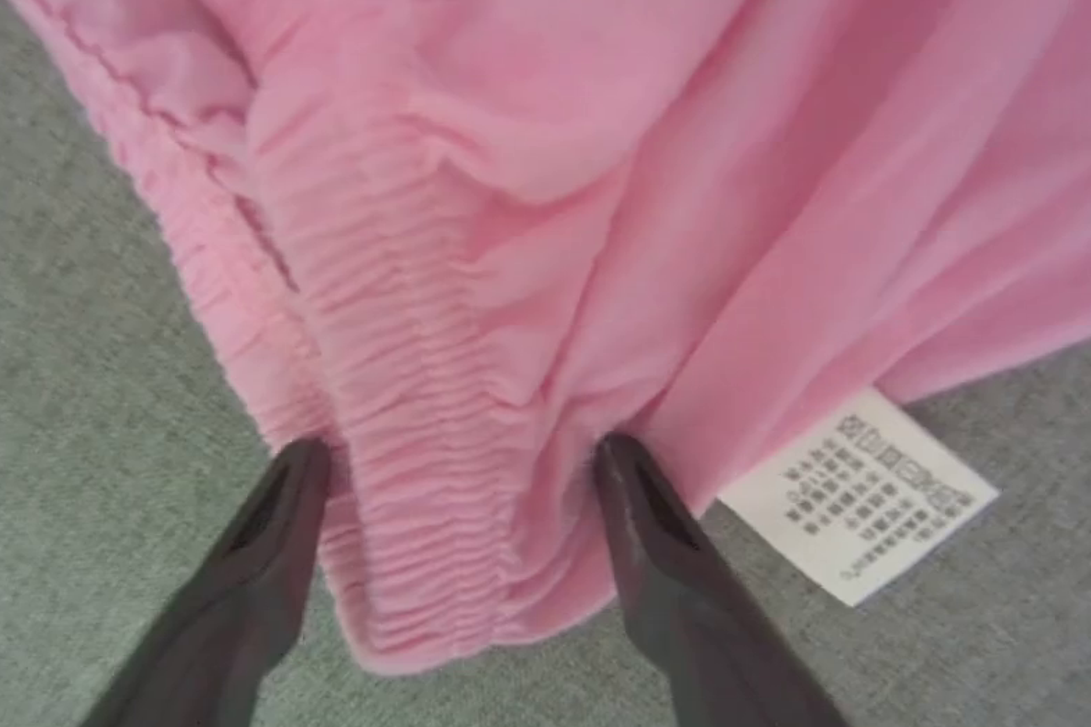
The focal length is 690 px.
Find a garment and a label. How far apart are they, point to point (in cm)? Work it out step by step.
Garment: pixel (655, 154), depth ≈ 9.2 cm
Label: pixel (859, 498), depth ≈ 10.6 cm
Offset across the image ≈ 6.1 cm
Depth offset = 10.6 - 9.2 = 1.4 cm
Straight-line distance = sqrt(offset across the image^2 + depth offset^2) = sqrt(6.1^2 + 1.4^2) = 6.3 cm
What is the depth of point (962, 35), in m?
0.085
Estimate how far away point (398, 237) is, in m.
0.089
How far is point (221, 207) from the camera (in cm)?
9.3
